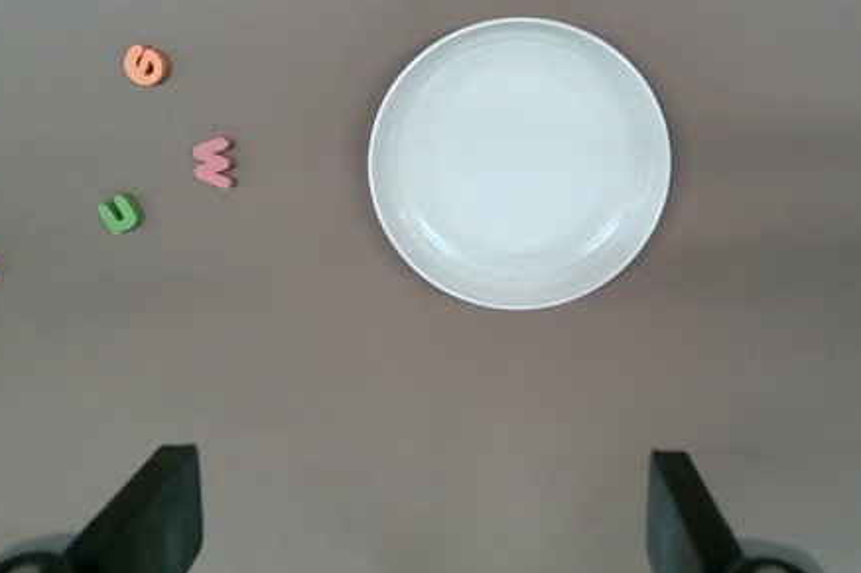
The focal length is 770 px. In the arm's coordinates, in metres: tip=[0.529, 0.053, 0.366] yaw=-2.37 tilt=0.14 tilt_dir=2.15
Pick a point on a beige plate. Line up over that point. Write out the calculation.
Beige plate: pixel (517, 162)
Where the gripper would land: (474, 142)
Gap right in the image ≈ 0.028 m
Gap up in the image ≈ -0.014 m
Image right, in the arm's axes = (cos(yaw), sin(yaw)) = (cos(-2.37), sin(-2.37)) = (-0.717, -0.697)
Image up, in the arm's axes = (-sin(yaw), cos(yaw)) = (0.697, -0.717)
Move = gap right * image right + gap up * image up = 0.028 * (-0.717, -0.697) + (-0.014) * (0.697, -0.717) = (-0.030, -0.009) m
Target = tip + move = (0.529, 0.053) + (-0.030, -0.009) = (0.499, 0.044) m
Length of the move = sqrt((-0.030)^2 + (-0.009)^2) = 0.031 m
Lined up already (within 0.02 m)? 0.031 >= 0.02, so no
